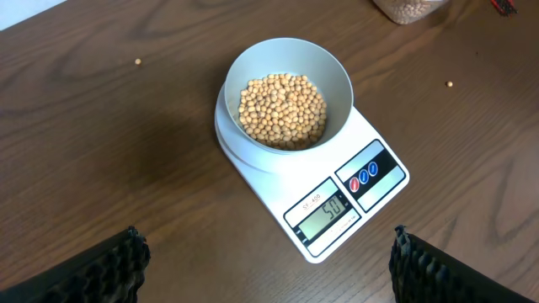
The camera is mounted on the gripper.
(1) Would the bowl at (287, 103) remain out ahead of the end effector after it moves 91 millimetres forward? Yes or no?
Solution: yes
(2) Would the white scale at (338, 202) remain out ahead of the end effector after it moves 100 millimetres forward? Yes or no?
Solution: yes
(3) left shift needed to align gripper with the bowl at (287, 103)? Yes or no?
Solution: no
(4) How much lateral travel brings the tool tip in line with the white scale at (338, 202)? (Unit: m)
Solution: right 0.071 metres
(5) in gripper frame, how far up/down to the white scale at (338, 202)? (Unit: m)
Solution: down 0.103 metres
